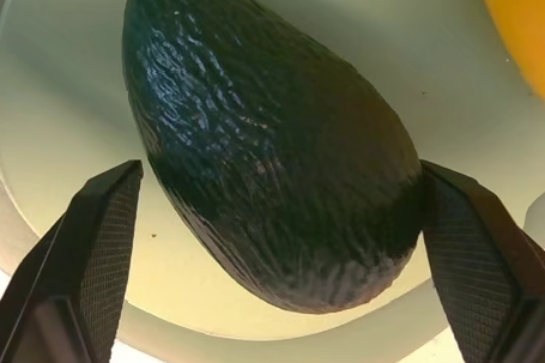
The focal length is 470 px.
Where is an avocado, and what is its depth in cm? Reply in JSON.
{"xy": [282, 157], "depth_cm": 10.0}
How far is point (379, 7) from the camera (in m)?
0.133
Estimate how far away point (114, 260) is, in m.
0.100
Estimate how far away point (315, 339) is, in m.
0.176
